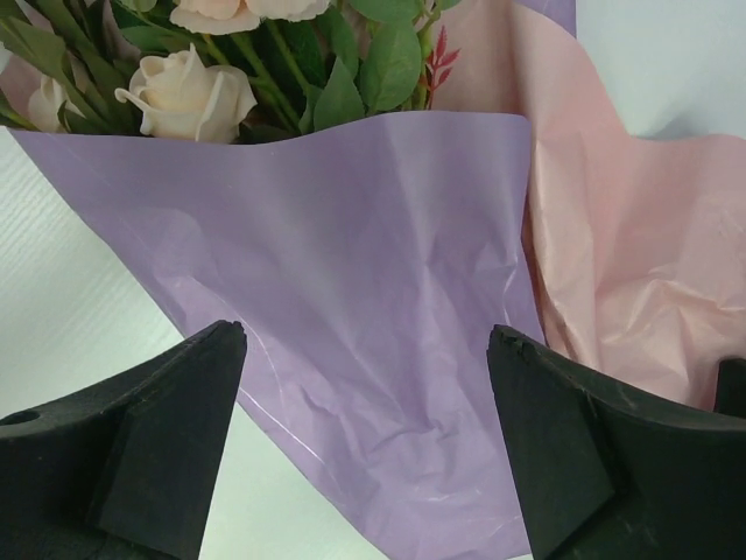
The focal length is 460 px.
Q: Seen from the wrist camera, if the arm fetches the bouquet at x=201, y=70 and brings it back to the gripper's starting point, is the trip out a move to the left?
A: Yes.
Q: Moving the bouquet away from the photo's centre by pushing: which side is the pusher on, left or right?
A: Right.
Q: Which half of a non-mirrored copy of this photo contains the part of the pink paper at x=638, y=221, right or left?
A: Right.
